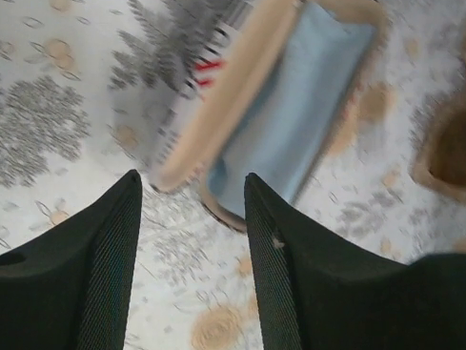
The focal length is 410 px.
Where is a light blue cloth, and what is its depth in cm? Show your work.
Pixel: (273, 147)
Edge pixels: (234, 213), (345, 24)
Span in pixels = sqrt((345 - 234)^2 + (213 - 24)^2) = 219 px
Physical span ≈ 13.3 cm
Distance from the camera = focal length * physical span / span in pixels = 410 * 13.3 / 219 = 24.9 cm
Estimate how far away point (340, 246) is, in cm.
8.3
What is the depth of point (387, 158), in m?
0.326
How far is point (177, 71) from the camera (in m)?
0.244
